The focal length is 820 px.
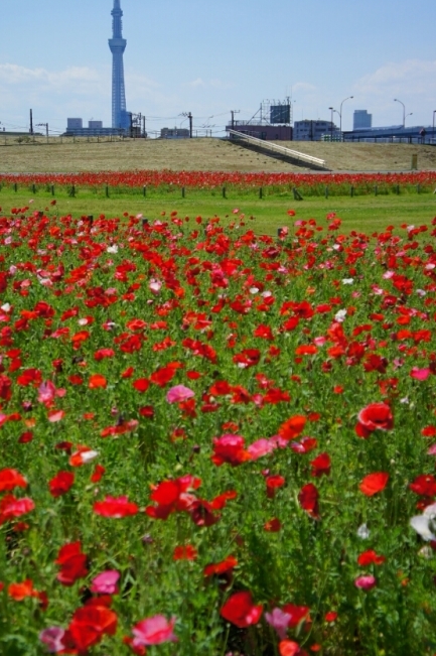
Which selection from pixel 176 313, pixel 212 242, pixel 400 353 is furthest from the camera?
pixel 212 242

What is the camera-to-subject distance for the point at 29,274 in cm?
847

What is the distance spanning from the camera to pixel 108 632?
189cm

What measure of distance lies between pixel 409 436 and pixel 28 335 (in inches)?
127

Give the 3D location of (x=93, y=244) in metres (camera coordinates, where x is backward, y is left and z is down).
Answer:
(-9.00, 1.37, -0.92)

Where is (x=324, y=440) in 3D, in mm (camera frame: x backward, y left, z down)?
(-4169, -535, 566)

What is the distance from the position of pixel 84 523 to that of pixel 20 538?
0.58 metres

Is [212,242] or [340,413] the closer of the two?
[340,413]

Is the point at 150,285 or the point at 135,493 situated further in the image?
the point at 150,285

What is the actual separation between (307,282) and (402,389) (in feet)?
12.4

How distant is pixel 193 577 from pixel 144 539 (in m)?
0.22

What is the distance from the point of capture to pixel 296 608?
6.80 ft

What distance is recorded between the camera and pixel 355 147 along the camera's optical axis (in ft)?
227

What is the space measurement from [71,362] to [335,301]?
1.77 meters

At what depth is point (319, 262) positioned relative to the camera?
31.2ft

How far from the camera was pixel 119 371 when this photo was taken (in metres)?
4.97

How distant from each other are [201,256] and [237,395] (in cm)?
722

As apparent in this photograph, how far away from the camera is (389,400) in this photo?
403cm

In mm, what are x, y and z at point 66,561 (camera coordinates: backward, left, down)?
(-2058, 376, 581)

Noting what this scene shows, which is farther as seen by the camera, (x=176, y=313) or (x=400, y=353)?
(x=176, y=313)

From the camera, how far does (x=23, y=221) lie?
14.4 metres

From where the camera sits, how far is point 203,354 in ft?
12.5

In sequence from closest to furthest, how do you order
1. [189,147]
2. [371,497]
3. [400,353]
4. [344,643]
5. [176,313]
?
[344,643], [371,497], [400,353], [176,313], [189,147]
